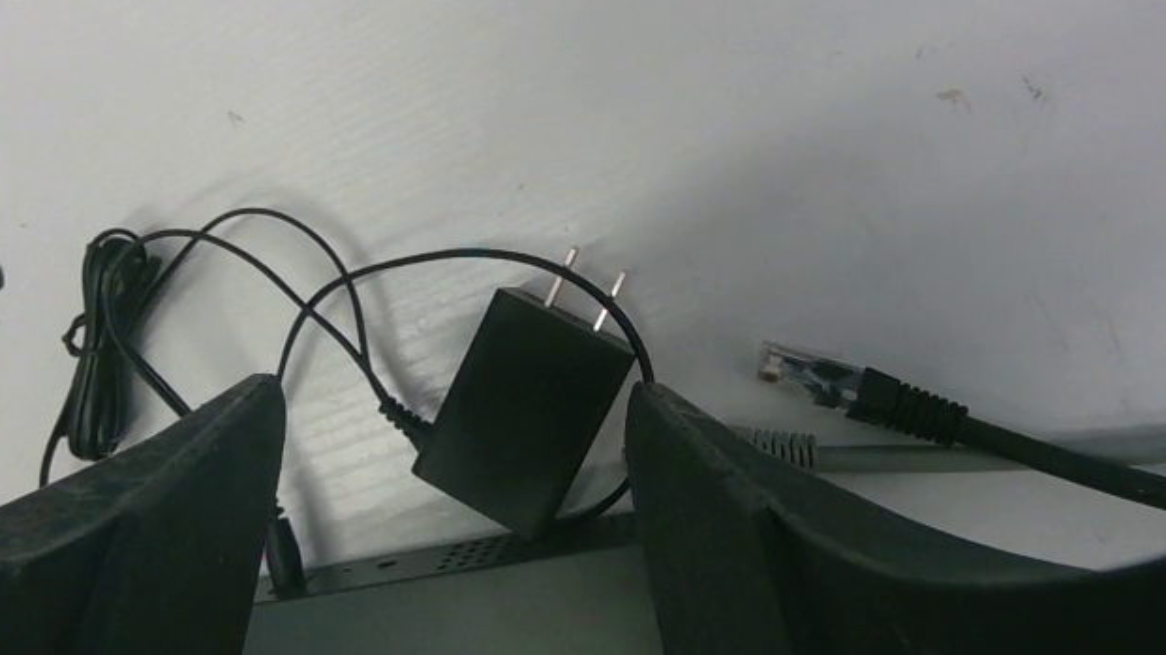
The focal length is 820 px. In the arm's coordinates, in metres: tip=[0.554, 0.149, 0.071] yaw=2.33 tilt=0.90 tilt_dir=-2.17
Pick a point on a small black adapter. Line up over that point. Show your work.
Small black adapter: pixel (543, 368)
Going straight down, the gripper lands at: (497, 373)
Gap right in the picture ≈ 0.011 m
Gap up in the picture ≈ 0.001 m
Picture right, in the arm's axes = (cos(yaw), sin(yaw)) = (cos(2.33), sin(2.33)) = (-0.688, 0.725)
Picture up, in the arm's axes = (-sin(yaw), cos(yaw)) = (-0.725, -0.688)
Move = gap right * picture right + gap up * picture up = 0.011 * (-0.688, 0.725) + 0.001 * (-0.725, -0.688) = (-0.008, 0.007) m
Goal = tip + move = (0.554, 0.149) + (-0.008, 0.007) = (0.546, 0.156) m
Distance to move = sqrt((-0.008)^2 + 0.007^2) = 0.011 m
Lined up before moving (within 0.02 m)? 0.011 < 0.02, so yes
